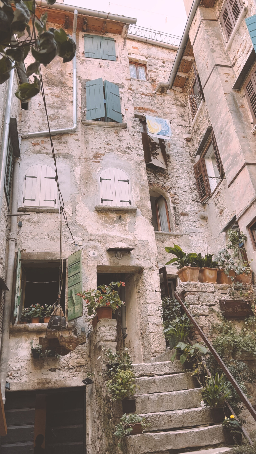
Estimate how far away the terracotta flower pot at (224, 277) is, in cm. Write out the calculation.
Endpoints: (222, 269), (222, 284)
Actual size ≈ 28.1 cm
Apparent size = 284 - 269 = 15 px
Focal length ≈ 370 px
Depth = focal length * actual size / apparent size = 370 * 28.1 / 15 = 693.1 cm
